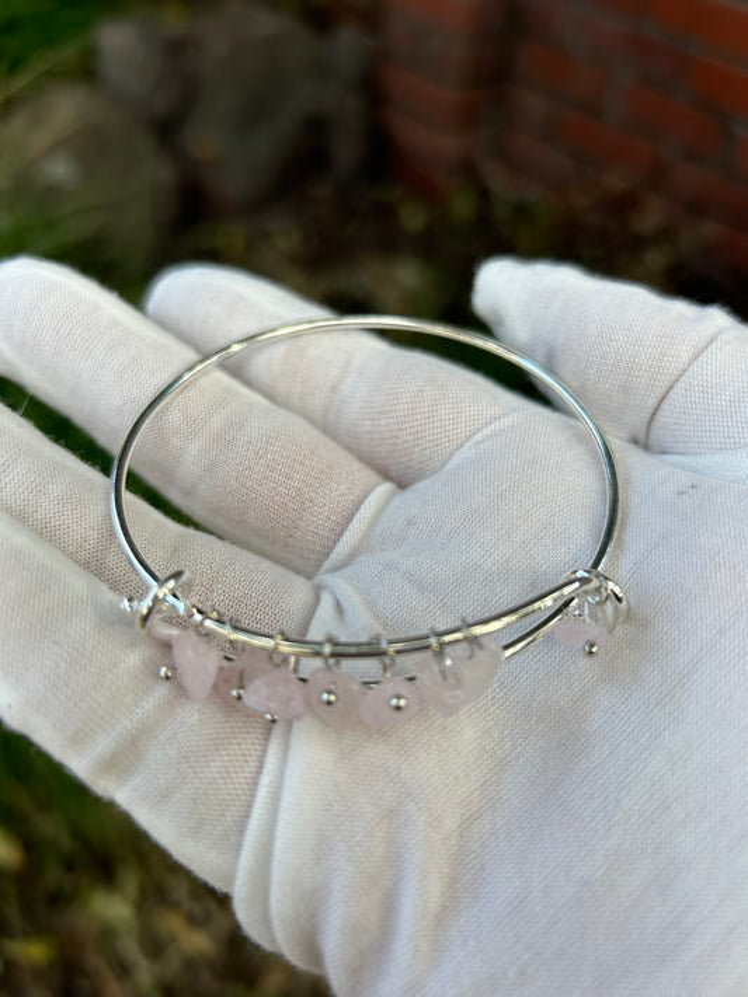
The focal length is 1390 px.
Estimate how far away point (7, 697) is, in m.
0.170
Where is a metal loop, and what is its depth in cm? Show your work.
Location: (418, 640)
Opposite edges: (111, 492), (612, 530)
Apparent size = sqrt((612 - 111)^2 + (530 - 492)^2) = 502 px
Actual size: about 6.4 cm
Distance from the camera = focal length * actual size / apparent size = 1390 * 6.4 / 502 = 17.7 cm
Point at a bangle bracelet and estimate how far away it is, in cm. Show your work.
Location: (322, 665)
Opposite edges: (132, 614), (612, 581)
Apparent size = sqrt((612 - 132)^2 + (614 - 581)^2) = 481 px
Actual size: about 6.0 cm
Distance from the camera = focal length * actual size / apparent size = 1390 * 6.0 / 481 = 17.3 cm
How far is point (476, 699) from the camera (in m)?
0.175
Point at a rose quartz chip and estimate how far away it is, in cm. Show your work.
Location: (458, 676)
Opposite edges: (423, 694), (503, 655)
Apparent size = sqrt((503 - 423)^2 + (694 - 655)^2) = 89 px
Actual size: about 1.1 cm
Distance from the camera = focal length * actual size / apparent size = 1390 * 1.1 / 89 = 17.2 cm
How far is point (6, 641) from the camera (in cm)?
17.1
